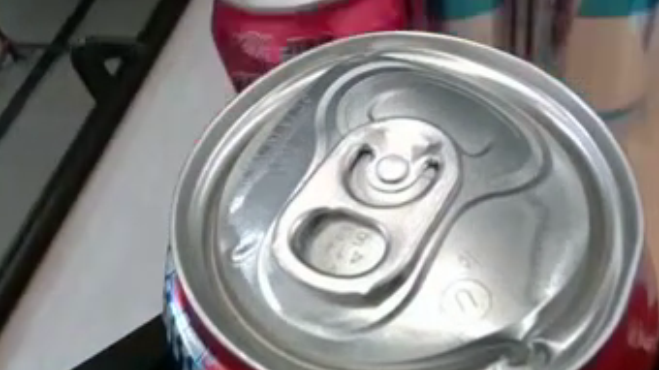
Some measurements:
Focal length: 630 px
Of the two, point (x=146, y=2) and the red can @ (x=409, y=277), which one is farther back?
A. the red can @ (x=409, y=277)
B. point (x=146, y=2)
B
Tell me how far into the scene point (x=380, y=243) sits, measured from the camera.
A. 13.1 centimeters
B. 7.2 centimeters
B
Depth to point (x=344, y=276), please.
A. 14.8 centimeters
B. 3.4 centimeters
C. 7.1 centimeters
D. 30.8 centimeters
C
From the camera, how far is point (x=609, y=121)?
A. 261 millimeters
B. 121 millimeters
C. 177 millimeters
A
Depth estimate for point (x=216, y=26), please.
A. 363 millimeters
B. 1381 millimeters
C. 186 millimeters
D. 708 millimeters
C
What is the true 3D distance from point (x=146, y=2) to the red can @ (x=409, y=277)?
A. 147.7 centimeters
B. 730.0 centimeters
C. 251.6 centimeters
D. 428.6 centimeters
C
